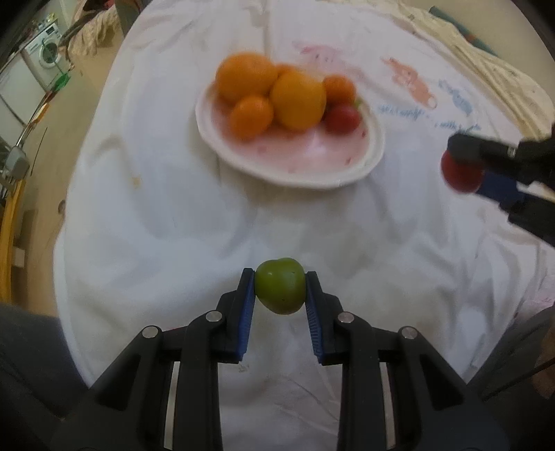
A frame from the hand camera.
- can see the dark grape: NO.
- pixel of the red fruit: [459, 173]
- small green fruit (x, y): [280, 284]
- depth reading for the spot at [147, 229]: 14.5 centimeters.
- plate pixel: [375, 152]
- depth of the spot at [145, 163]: 15.7 centimeters.
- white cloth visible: YES.
